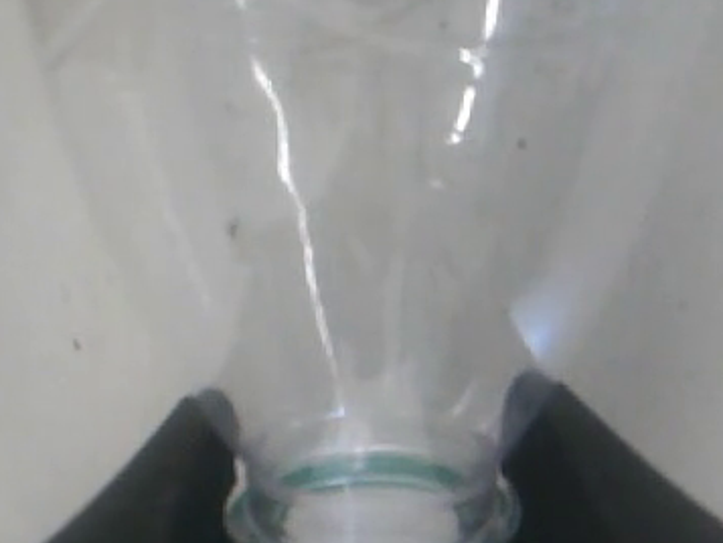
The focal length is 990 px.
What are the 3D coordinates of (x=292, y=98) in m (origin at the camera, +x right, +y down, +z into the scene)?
(-0.010, -0.025, 0.144)

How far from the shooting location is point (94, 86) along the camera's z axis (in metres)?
0.155

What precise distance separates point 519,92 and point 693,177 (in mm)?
25

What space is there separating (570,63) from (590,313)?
0.107 ft

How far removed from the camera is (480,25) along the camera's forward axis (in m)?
0.132

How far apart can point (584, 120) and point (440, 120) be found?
0.020 meters

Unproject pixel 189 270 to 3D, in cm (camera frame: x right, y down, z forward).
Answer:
(-2.7, 0.0, 15.6)

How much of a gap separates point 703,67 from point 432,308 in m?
0.049

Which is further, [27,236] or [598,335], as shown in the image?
[27,236]

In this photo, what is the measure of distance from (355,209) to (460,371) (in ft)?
0.092

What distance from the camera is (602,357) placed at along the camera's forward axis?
0.131 m

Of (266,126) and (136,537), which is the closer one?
(136,537)

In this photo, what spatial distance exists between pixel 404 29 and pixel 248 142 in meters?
0.029

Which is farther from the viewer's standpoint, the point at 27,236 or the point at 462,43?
the point at 27,236

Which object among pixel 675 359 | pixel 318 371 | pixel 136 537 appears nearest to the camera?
pixel 136 537

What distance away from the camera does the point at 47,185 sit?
161 mm

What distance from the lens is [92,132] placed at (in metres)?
0.156

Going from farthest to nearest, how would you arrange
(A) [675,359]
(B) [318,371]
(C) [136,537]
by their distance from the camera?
(B) [318,371], (A) [675,359], (C) [136,537]

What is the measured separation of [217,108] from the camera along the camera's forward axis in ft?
0.488

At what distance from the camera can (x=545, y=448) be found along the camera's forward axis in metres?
0.108

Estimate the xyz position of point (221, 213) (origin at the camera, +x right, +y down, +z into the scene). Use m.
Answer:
(-0.021, -0.009, 0.152)

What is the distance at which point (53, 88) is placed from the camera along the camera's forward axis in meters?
0.157

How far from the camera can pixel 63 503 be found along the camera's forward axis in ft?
0.575
